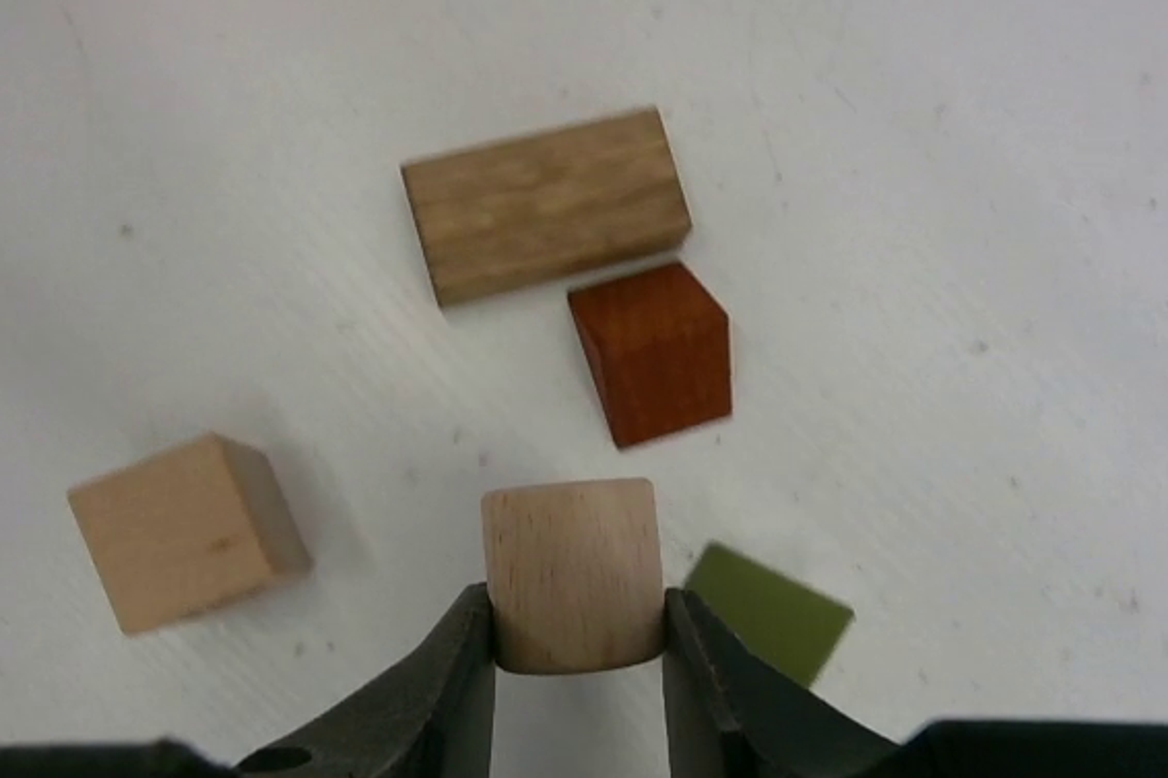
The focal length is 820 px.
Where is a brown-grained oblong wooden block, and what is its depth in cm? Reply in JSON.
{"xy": [539, 207], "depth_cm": 16.1}
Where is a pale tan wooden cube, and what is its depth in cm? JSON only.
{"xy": [574, 587], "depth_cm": 13.6}
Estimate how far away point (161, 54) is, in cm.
15.8
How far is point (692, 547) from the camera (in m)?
0.165
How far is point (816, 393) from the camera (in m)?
0.169
